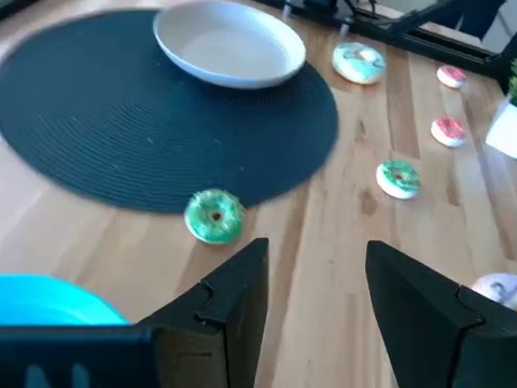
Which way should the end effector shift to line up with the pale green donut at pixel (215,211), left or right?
left
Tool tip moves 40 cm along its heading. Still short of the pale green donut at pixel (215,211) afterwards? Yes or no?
No.
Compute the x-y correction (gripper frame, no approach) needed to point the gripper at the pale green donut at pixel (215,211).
Left 7.7 cm, down 5.8 cm.
